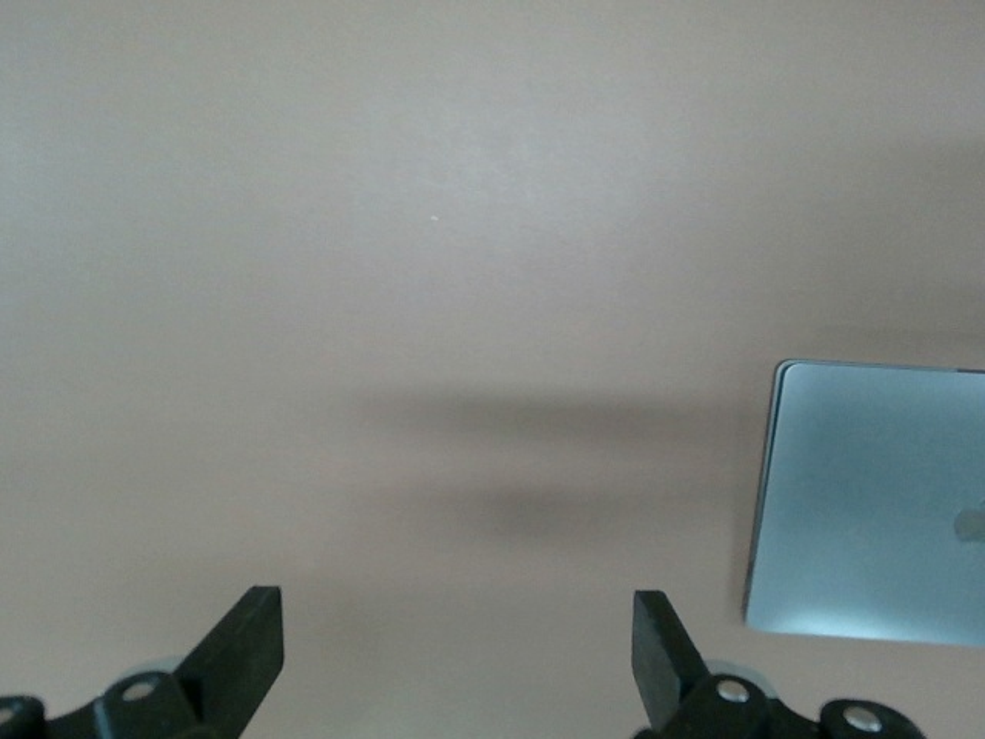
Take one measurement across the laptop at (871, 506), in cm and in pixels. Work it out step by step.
Physical size ≈ 21.0 cm
Edges: (863, 636), (880, 364)
Apparent size = √((880 − 863)² + (636 − 364)²) = 273 px
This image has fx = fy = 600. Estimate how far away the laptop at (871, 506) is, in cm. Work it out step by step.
Distance from the camera = focal length × physical size / apparent size = 600 × 21.0 / 273 = 46.2 cm
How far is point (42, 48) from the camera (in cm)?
40.7
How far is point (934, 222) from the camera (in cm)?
40.8
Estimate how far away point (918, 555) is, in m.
0.439
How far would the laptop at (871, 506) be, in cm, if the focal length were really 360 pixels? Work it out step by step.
Distance from the camera = focal length × physical size / apparent size = 360 × 21.0 / 273 = 27.7 cm
